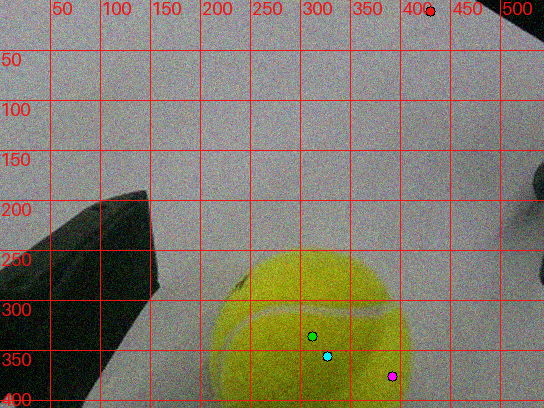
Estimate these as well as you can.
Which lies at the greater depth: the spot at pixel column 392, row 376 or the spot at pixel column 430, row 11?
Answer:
spot at pixel column 430, row 11
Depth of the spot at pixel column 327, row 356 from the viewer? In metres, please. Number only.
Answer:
0.104
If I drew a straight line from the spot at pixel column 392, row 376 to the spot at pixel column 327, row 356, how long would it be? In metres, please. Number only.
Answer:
0.022
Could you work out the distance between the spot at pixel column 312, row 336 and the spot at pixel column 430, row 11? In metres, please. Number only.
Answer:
0.306
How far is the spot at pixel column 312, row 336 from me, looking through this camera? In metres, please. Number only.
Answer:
0.106
